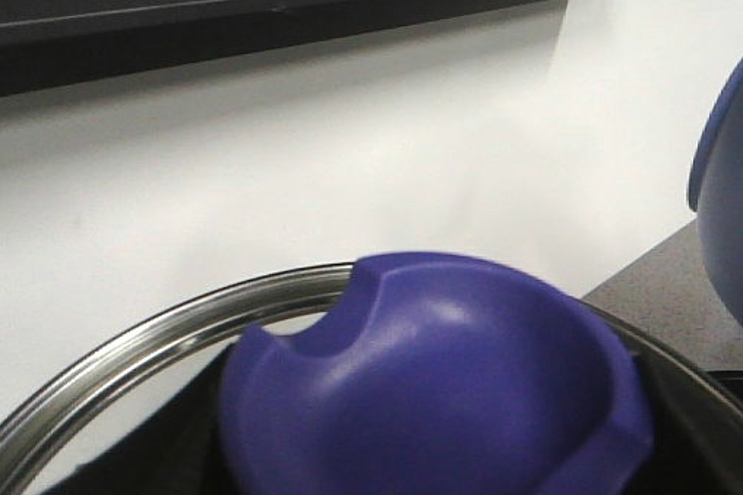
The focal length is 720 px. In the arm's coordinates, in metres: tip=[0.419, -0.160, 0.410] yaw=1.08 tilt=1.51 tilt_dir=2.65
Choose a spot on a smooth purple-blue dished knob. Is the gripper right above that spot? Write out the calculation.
Smooth purple-blue dished knob: at (455, 423)
Where the gripper would land: (438, 398)
Error right in the image ≈ 0.002 m
Error up in the image ≈ -0.017 m
Image right, in the arm's axes = (cos(yaw), sin(yaw)) = (cos(1.08), sin(1.08)) = (0.471, 0.882)
Image up, in the arm's axes = (-sin(yaw), cos(yaw)) = (-0.882, 0.471)
Move = error right * image right + error up * image up = 0.002 * (0.471, 0.882) + (-0.017) * (-0.882, 0.471) = (0.016, -0.006) m
New position = tip + move = (0.419, -0.160) + (0.016, -0.006) = (0.435, -0.166) m
Distance to move = sqrt(0.016^2 + (-0.006)^2) = 0.017 m
Lined up (within 0.02 m)? 0.017 < 0.02, so yes
